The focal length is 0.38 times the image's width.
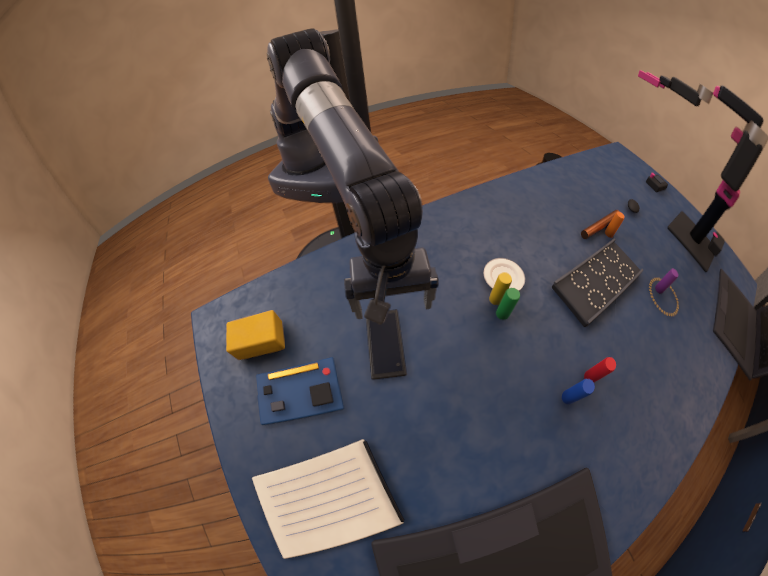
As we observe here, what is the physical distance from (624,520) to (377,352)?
711 millimetres

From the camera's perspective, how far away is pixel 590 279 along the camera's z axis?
656 millimetres

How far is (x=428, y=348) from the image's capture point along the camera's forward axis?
626 mm

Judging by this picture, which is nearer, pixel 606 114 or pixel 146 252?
pixel 146 252

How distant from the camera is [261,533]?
1.373 feet

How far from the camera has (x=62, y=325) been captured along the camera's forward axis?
1442 mm

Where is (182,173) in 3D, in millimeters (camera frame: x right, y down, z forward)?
(-2217, -1260, 2549)

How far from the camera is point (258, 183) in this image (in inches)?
91.92

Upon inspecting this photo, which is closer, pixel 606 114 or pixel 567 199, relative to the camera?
pixel 567 199

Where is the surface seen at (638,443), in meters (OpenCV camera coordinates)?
(0.588, 0.359, 0.432)

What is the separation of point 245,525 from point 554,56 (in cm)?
473.0

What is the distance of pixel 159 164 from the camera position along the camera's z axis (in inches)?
91.04

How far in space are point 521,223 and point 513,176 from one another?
24.8cm

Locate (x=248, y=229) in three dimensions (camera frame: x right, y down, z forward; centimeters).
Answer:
(-100.8, -43.5, 200.8)

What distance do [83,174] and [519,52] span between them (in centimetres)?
564.4

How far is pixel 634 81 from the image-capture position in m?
1.773

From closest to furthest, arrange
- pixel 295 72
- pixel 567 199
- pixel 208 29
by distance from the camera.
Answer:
1. pixel 295 72
2. pixel 567 199
3. pixel 208 29

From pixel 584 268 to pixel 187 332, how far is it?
2.026m

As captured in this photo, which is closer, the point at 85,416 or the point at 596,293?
the point at 596,293

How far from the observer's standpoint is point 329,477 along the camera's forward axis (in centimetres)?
48.3

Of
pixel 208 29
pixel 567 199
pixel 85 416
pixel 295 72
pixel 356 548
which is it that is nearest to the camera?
pixel 295 72

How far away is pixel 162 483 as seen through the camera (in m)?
1.045

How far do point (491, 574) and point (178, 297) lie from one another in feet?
7.217
